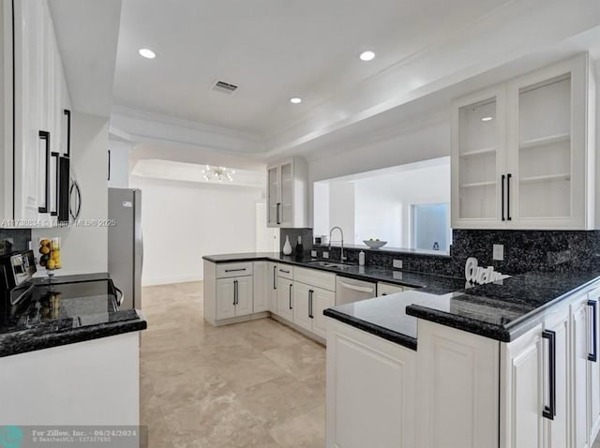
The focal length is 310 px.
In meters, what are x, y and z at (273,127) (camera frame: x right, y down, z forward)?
(-0.39, -1.40, 4.50)

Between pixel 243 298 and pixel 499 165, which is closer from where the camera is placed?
pixel 499 165

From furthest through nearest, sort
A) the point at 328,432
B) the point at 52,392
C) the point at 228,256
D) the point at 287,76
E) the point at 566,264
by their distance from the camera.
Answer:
1. the point at 228,256
2. the point at 287,76
3. the point at 566,264
4. the point at 328,432
5. the point at 52,392

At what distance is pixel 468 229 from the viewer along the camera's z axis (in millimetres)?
2533

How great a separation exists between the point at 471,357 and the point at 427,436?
376mm

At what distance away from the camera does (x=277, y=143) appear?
464 cm

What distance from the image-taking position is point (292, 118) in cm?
411

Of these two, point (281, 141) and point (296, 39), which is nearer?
point (296, 39)

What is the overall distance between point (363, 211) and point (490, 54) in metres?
4.90

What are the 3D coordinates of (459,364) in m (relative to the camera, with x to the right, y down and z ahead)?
(0.55, 0.48, 1.05)

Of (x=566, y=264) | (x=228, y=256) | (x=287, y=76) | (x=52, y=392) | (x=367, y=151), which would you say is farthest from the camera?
(x=228, y=256)

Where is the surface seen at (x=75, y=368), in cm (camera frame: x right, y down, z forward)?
(-88, 57, 120)

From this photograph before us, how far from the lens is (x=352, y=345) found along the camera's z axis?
1.46m

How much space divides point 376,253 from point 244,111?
2.39 meters

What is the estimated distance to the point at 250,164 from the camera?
17.3 ft

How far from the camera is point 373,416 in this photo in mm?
1355

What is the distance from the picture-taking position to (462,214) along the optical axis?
7.91 ft

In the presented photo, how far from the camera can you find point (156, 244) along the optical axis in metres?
7.00

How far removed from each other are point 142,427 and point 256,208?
6.72 metres

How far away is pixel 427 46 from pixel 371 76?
23.7 inches

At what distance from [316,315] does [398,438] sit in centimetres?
235

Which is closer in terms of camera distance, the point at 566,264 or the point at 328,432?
the point at 328,432

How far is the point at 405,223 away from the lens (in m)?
7.52
